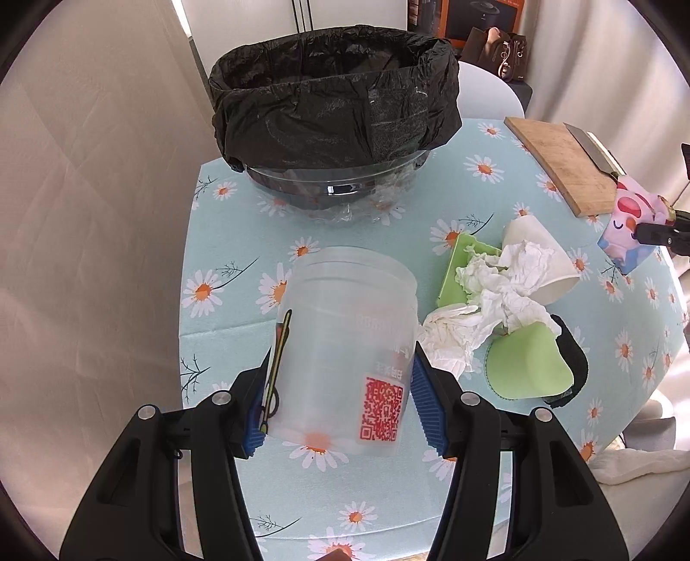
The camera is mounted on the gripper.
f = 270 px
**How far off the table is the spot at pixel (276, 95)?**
180 millimeters

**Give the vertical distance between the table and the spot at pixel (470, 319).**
37 millimeters

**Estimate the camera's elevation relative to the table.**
255 millimeters

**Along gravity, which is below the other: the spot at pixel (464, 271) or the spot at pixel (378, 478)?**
The spot at pixel (378, 478)

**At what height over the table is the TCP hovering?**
122 millimeters

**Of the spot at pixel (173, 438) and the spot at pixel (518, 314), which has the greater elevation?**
The spot at pixel (173, 438)

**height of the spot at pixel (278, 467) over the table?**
0 millimeters

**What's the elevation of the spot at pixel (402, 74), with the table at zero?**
186 millimeters

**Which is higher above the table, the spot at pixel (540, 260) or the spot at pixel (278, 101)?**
The spot at pixel (278, 101)

